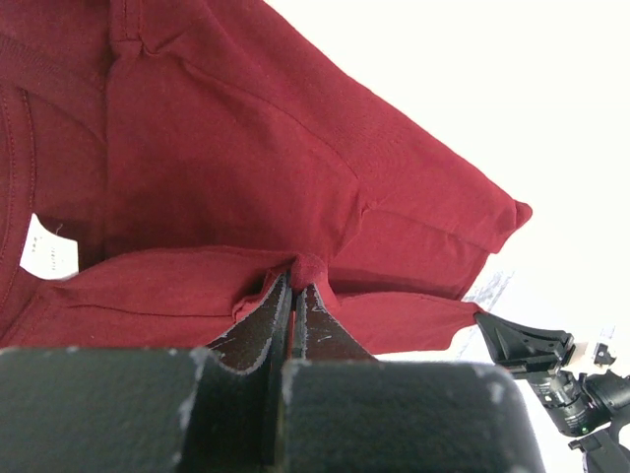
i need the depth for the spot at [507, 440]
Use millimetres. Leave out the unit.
29

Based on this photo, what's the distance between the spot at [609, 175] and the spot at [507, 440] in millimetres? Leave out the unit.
838

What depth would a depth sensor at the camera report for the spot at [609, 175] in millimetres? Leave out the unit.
679

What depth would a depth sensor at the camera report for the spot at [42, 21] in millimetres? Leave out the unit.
152

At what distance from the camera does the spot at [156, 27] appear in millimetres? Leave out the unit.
173

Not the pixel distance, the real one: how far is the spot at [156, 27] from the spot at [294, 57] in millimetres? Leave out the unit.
80

